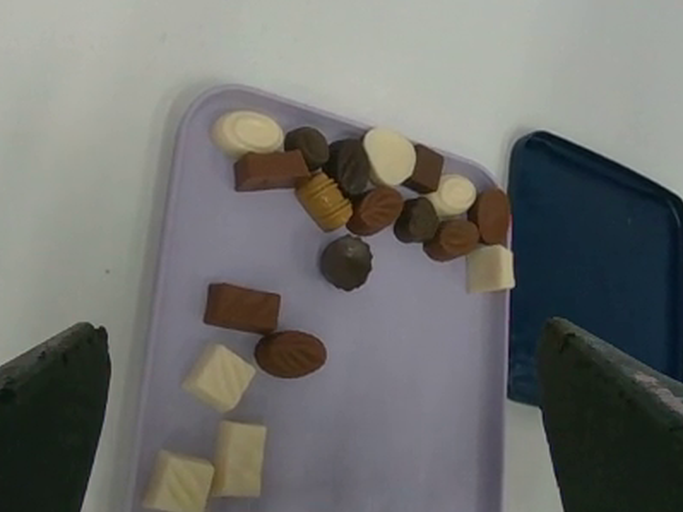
> What's the distance to the spot at pixel [48, 52] from the camera position?
34.8 cm
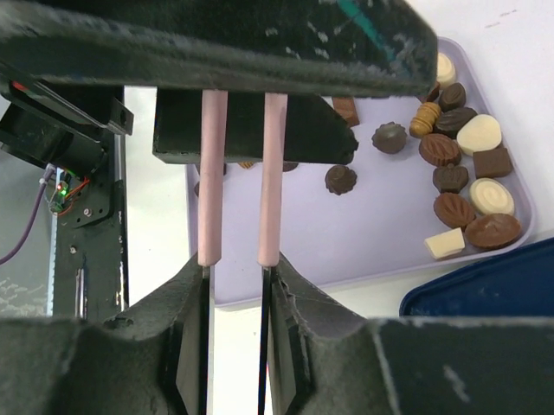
> What's the distance to the spot at pixel [332, 147] from the camera position?
14.4 cm
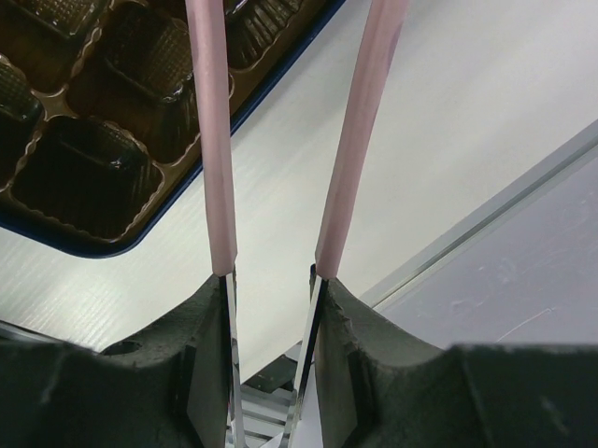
> What's the distance to the spot at pixel [452, 120] from the camera position?
22.6 cm
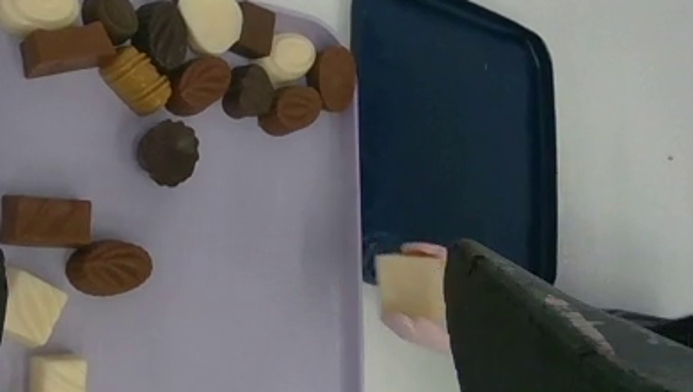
> What's the distance to the spot at pixel [589, 254] from the camera position?
59.0 cm
